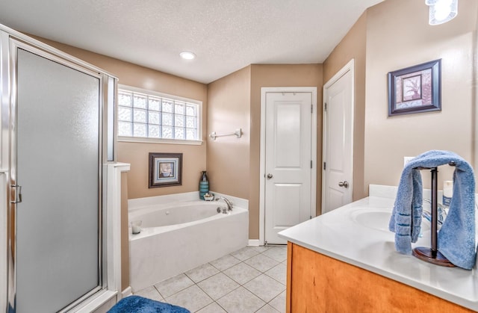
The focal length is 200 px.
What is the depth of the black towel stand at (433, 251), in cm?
63.1
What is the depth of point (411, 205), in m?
0.604
